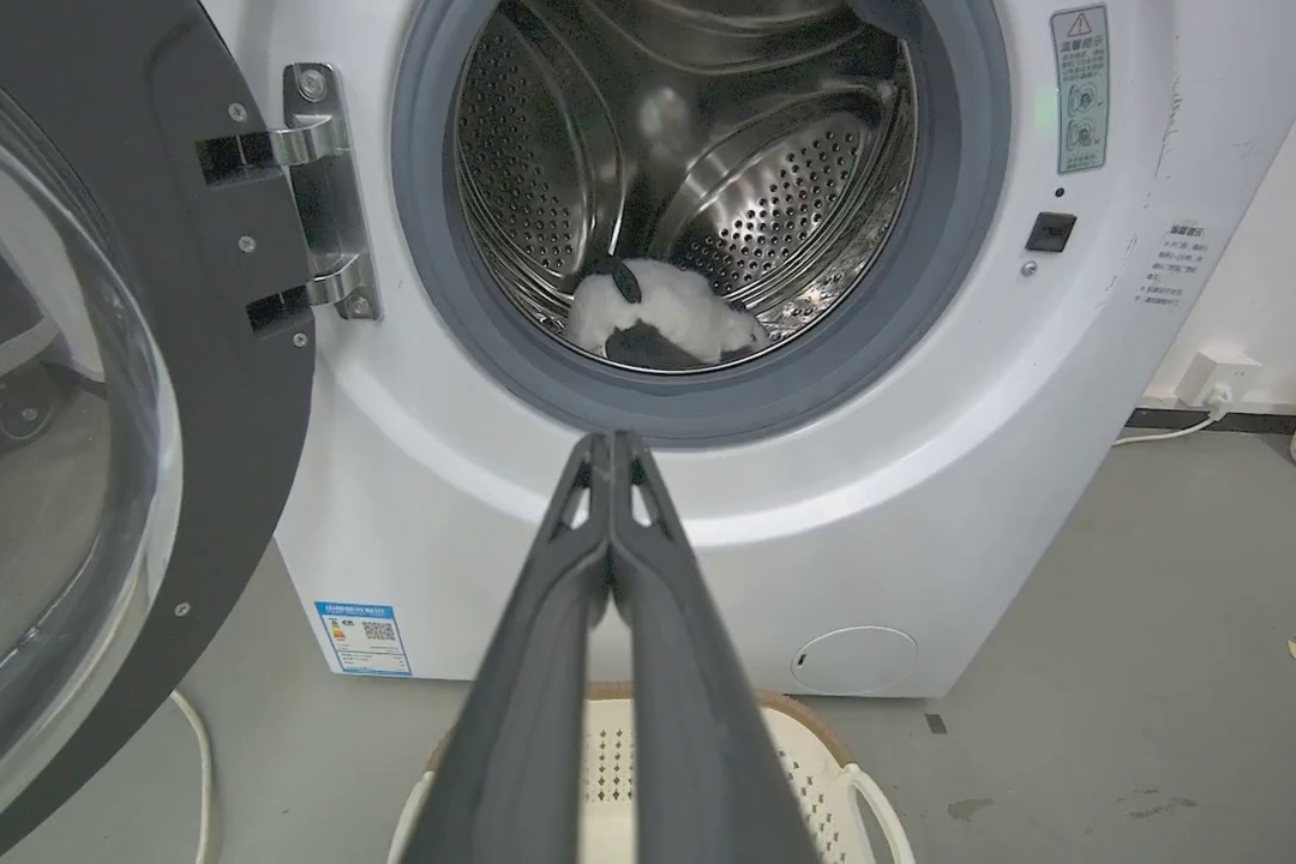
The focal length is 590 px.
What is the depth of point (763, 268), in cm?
72.5
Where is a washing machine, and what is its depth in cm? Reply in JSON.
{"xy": [270, 205], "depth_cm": 27.9}
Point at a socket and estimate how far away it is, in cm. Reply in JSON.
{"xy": [1224, 367], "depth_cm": 93.0}
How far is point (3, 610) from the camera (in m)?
0.249
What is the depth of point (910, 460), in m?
0.416
